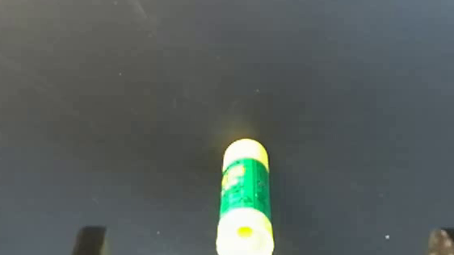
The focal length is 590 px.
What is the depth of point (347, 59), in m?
0.382
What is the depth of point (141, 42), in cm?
39.4
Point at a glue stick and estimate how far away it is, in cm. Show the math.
Pixel: (244, 244)
Opposite edges: (220, 204), (269, 204)
Span in pixels = 269 - 220 = 49 px
True span ≈ 2.8 cm
Depth = focal length · true span / span in pixels = 590 · 2.8 / 49 = 33.7 cm
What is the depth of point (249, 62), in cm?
39.1
